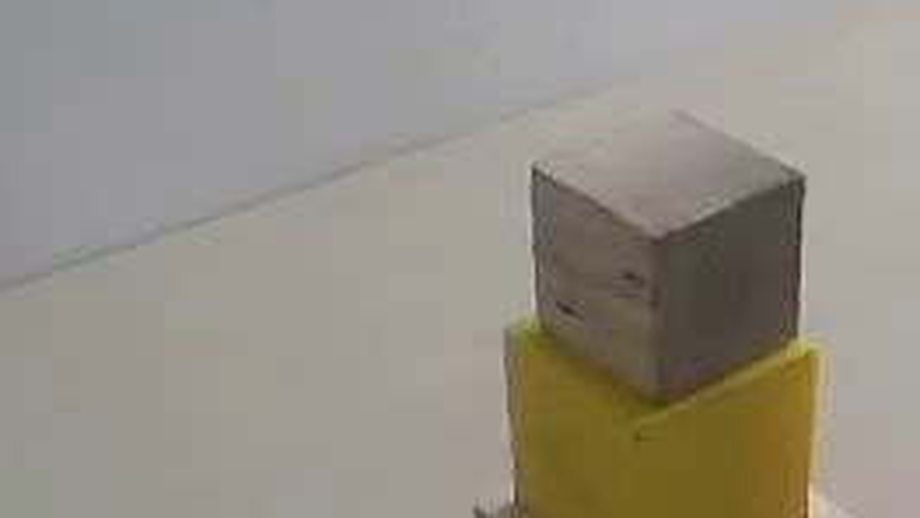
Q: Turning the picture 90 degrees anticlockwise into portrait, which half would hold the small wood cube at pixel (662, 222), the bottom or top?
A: top
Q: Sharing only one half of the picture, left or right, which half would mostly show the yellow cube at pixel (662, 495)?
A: right
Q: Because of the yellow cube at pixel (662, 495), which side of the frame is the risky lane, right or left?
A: right
